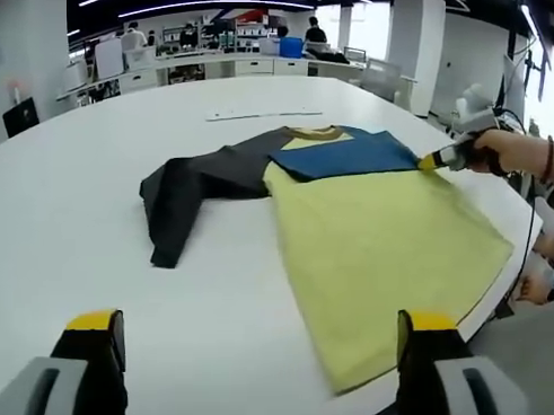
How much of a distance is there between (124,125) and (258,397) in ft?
2.109

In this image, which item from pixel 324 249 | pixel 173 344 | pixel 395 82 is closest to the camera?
pixel 173 344

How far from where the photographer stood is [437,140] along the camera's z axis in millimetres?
542

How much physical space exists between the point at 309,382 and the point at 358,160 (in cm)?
33.2

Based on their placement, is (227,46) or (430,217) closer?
(430,217)

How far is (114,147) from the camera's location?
411 millimetres

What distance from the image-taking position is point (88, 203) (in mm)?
272

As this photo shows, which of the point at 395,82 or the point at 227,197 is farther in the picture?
the point at 395,82

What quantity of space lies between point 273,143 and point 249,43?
575.2 centimetres

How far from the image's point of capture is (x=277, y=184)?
0.309 m

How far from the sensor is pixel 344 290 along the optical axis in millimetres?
198

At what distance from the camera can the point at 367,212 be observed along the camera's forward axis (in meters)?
0.284

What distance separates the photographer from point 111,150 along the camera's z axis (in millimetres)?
398

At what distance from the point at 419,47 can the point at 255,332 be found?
4.583 metres

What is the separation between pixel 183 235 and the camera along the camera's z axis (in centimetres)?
22.9

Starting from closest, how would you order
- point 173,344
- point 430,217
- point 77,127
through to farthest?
point 173,344 < point 430,217 < point 77,127

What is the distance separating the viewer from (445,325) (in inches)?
2.98

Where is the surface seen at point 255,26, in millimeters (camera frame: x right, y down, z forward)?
(-413, -4369, 4515)

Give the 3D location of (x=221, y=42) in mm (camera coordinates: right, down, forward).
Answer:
(-1230, -3974, 4597)

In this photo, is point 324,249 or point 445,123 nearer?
point 324,249

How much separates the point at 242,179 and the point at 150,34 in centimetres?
636.4

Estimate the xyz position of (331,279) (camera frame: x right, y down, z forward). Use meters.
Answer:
(0.050, 0.065, 0.208)

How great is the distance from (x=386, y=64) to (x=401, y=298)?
3.017 m
